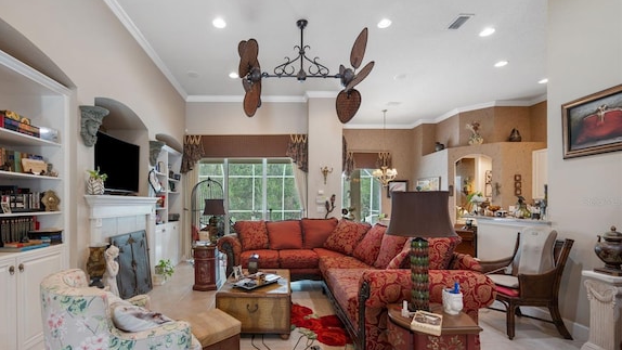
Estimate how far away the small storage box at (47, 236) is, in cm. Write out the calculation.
Endpoints: (28, 236), (63, 236)
True size ≈ 30.8 cm
Apparent size = 63 − 28 = 35 px
Focal length ≈ 270 px
Depth = focal length × true size / apparent size = 270 × 30.8 / 35 = 237.6 cm
